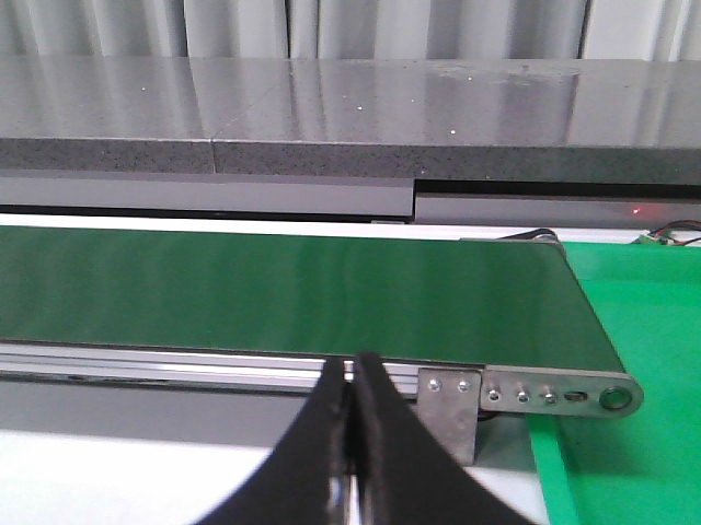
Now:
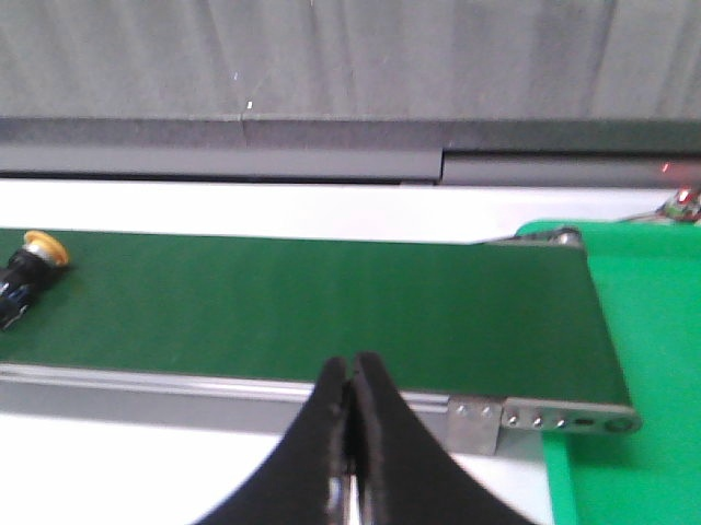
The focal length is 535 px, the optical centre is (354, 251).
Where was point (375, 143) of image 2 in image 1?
[346, 173]
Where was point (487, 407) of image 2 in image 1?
[464, 379]
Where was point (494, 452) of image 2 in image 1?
[473, 459]
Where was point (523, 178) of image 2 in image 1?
[496, 216]
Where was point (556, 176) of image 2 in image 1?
[530, 214]
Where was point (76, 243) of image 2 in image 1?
[11, 236]
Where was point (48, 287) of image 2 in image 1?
out of view
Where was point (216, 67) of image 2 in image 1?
[191, 106]
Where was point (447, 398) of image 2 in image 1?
[417, 369]
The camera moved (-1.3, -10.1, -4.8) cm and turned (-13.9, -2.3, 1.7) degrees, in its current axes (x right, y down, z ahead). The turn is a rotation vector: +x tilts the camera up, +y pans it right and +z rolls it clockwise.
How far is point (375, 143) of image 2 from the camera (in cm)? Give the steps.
In image 1: (346, 173)
Lens distortion: small
Without the rotation = (346, 173) rotated by (13.9, 2.3, -1.7) degrees = (363, 33)
Disparity in y = 33 − 143 = -110 px
Pixels from centre = 33 − 251 = -218 px
Depth = (focal length × move down − pixels from centre × move ahead) / disparity = (535 × (-10.1) − (-218) × (-4.8)) / (-110) = (-5403.5 − 1046.4) / (-110) = -6449.9 / (-110) = 58.6 cm
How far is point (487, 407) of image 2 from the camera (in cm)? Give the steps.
In image 1: (464, 379)
Lens distortion: small
Without the rotation = (464, 379) rotated by (13.9, 2.3, -1.7) degrees = (485, 244)
Disparity in y = 244 − 407 = -163 px
Pixels from centre = 244 − 251 = -7 px
Depth = (focal length × move down − pixels from centre × move ahead) / disparity = (535 × (-10.1) − (-7) × (-4.8)) / (-163) = (-5403.5 − 33.6) / (-163) = -5437.1 / (-163) = 33.4 cm
